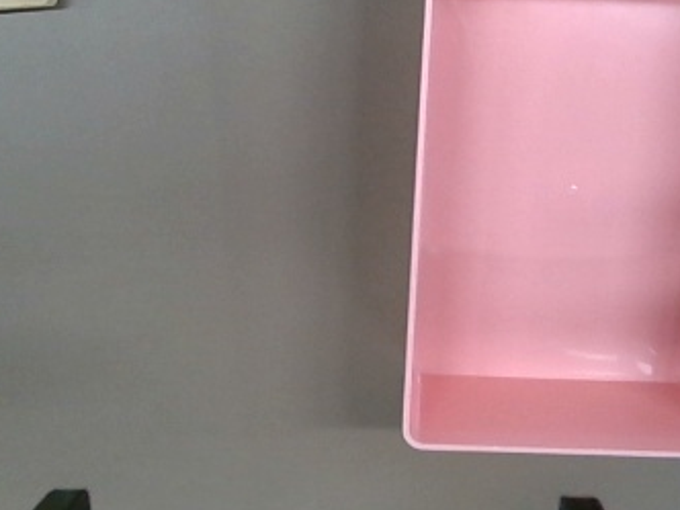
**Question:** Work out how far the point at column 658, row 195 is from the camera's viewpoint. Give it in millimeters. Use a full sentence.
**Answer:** In camera coordinates, the point at column 658, row 195 has a depth of 574 millimeters.

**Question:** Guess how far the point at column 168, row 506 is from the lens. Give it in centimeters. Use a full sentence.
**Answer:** The point at column 168, row 506 has a depth from the camera of 66.3 centimeters.

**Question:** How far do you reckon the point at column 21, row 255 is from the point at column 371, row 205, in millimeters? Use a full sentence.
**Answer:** The distance of the point at column 21, row 255 from the point at column 371, row 205 is about 267 millimeters.

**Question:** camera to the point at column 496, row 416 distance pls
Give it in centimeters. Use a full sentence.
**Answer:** In this image, the depth of the point at column 496, row 416 is roughly 56.0 centimeters.

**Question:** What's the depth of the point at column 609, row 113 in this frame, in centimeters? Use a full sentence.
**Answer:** The point at column 609, row 113 has a depth from the camera of 56.1 centimeters.

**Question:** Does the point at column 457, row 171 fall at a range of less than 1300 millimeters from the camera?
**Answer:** yep

